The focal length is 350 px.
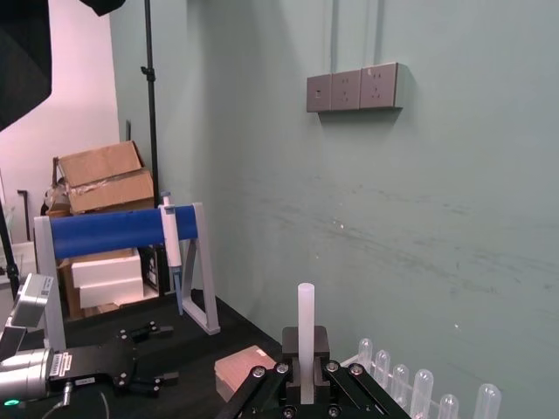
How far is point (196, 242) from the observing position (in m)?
0.737

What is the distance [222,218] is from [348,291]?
0.674m

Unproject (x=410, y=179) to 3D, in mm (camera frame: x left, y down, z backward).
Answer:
(-269, -75, -723)

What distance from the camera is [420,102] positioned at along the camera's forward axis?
685 millimetres

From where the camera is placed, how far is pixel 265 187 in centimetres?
113.5

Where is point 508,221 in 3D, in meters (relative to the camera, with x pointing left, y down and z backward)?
(-0.390, 0.011, -0.589)

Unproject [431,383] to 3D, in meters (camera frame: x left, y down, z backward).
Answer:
(-0.123, 0.141, -0.284)

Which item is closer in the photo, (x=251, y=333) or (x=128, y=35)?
(x=251, y=333)

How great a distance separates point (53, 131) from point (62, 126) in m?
0.063

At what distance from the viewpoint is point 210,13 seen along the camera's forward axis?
4.150ft

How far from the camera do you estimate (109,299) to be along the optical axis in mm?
1691

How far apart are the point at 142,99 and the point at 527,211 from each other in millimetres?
2012

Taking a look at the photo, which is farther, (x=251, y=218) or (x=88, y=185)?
(x=88, y=185)

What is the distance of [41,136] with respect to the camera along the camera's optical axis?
7.243ft

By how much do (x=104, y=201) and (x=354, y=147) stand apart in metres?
1.329

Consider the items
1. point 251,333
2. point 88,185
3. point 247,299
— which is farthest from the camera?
point 88,185

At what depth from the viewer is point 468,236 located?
25.36 inches

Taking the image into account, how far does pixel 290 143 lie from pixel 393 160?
350 millimetres

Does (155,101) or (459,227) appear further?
(155,101)

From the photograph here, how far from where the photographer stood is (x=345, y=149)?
85.0cm

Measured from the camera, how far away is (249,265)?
127.5 centimetres

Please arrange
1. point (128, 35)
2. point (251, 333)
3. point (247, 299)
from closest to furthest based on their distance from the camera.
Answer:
point (251, 333) < point (247, 299) < point (128, 35)

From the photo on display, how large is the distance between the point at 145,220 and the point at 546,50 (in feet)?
2.396
